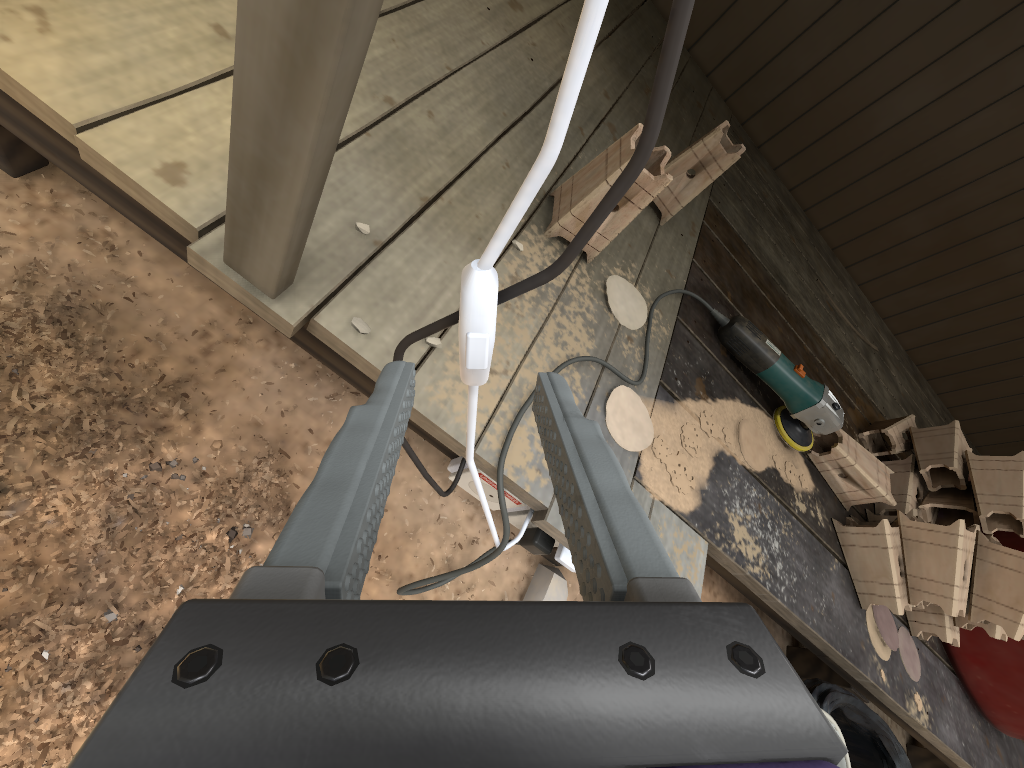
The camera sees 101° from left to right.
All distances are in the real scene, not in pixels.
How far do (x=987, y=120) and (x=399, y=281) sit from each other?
174.5 centimetres

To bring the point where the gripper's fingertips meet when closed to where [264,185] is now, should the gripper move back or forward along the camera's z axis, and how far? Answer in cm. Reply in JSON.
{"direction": "forward", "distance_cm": 10.9}

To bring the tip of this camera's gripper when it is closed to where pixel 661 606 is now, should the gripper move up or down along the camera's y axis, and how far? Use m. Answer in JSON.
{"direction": "down", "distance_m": 0.032}

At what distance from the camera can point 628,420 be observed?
0.611 m

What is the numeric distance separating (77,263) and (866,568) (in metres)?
1.357

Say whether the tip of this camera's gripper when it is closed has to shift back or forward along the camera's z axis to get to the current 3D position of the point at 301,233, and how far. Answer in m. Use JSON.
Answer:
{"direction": "forward", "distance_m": 0.152}

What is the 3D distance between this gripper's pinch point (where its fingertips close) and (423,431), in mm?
406

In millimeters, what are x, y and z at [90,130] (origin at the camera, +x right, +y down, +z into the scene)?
(-344, -207, 344)

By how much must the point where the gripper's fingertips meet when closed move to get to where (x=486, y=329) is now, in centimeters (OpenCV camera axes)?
(0.3, -2.6, 2.4)

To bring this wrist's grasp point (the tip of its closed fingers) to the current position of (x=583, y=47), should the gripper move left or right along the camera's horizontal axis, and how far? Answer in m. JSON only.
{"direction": "right", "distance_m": 0.034}

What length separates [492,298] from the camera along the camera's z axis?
0.587ft

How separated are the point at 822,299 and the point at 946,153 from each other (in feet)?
1.789

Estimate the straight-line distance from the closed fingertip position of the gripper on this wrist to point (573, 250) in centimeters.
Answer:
7.1

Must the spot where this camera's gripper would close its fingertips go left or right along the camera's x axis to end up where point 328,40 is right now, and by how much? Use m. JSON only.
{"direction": "left", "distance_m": 0.068}

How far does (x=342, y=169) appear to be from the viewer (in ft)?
1.541

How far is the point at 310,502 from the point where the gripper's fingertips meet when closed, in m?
0.089

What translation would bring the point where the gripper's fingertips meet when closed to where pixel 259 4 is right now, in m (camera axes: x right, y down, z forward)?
(-0.100, -0.173, 0.023)

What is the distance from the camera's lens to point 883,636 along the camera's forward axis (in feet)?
2.741

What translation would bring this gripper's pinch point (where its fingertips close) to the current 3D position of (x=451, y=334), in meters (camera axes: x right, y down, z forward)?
(-0.055, -0.058, 0.316)

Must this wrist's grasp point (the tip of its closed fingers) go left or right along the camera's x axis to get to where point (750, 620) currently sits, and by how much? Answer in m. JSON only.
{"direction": "right", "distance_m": 0.049}
